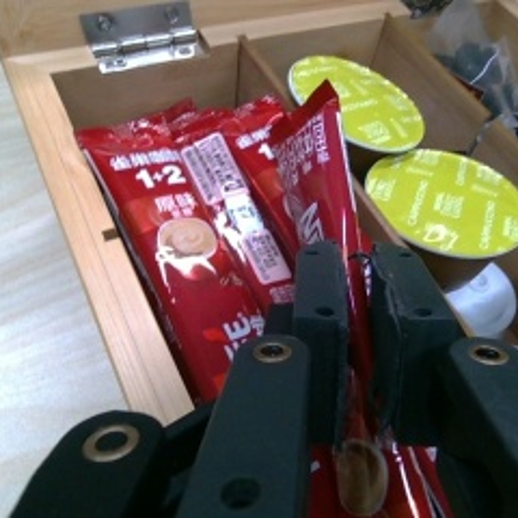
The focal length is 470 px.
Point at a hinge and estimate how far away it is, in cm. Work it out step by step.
Pixel: (139, 37)
Opposite edges: (89, 45), (193, 26)
Apparent size = √((193 - 89)² + (45 - 26)²) = 106 px
Real size ≈ 3.7 cm
Distance from the camera = focal length · real size / apparent size = 470 · 3.7 / 106 = 16.4 cm
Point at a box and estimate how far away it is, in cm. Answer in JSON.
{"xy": [260, 35], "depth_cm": 17.7}
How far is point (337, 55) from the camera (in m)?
0.201
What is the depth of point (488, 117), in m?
0.178
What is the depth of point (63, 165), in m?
0.128
